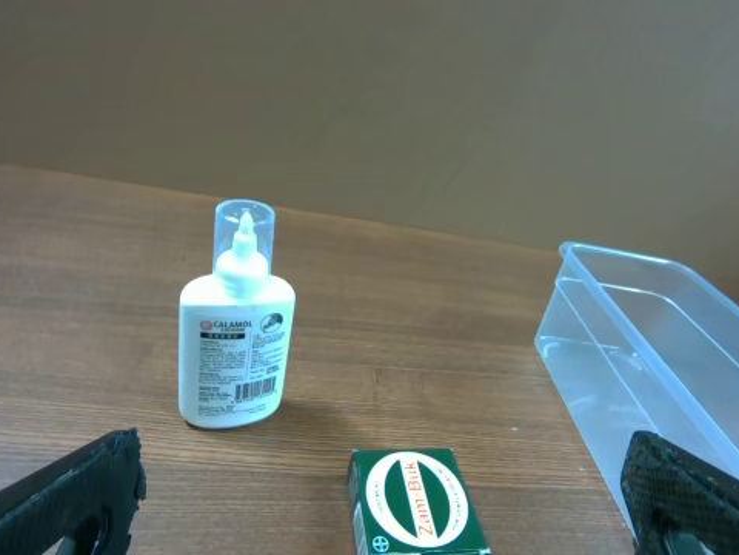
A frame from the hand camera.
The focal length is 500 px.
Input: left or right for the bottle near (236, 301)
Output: Going by the photo, left.
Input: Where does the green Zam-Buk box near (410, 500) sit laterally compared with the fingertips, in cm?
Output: Maybe 1.4 cm to the right.
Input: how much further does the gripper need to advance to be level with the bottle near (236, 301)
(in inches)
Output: Roughly 6.3 in.
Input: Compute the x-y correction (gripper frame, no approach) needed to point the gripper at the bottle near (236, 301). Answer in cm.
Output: Move the gripper 7.8 cm to the left and 5.4 cm down.
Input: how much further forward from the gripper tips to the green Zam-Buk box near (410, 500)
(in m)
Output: That'd be 0.114 m.
